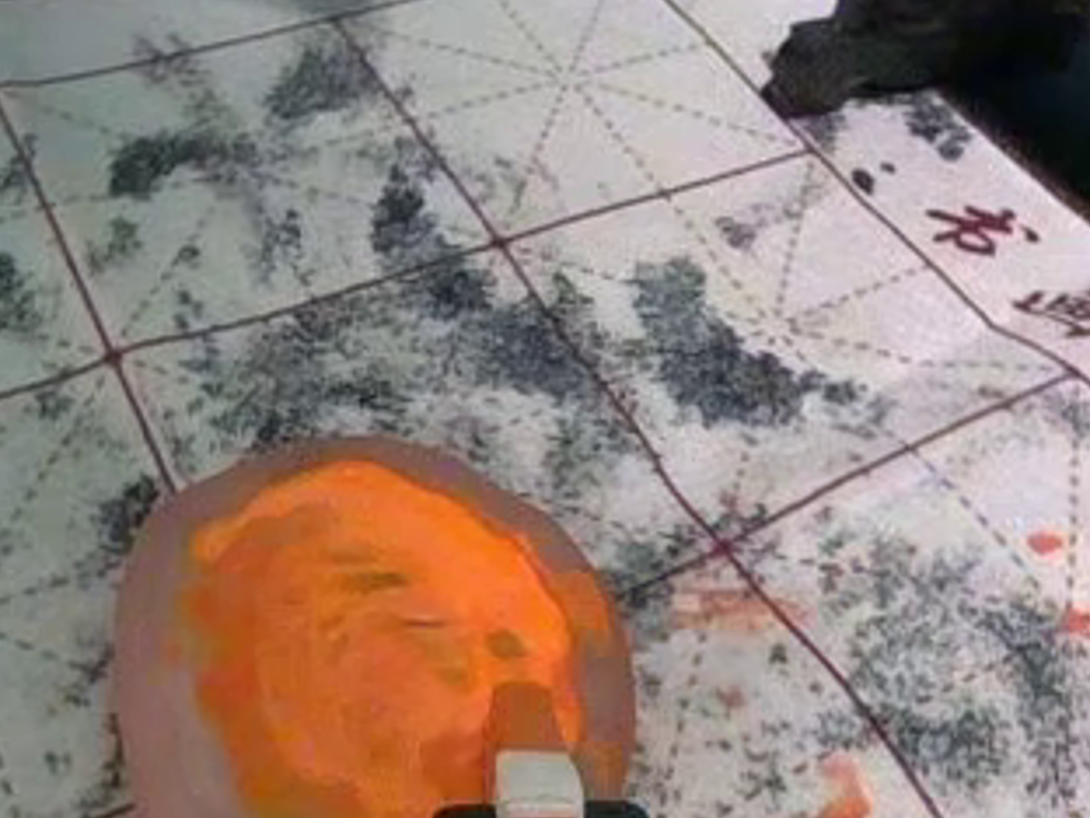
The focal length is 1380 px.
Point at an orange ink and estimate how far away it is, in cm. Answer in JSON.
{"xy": [361, 613], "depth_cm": 25.8}
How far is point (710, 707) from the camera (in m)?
0.263
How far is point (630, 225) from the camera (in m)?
0.350
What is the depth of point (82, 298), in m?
0.316
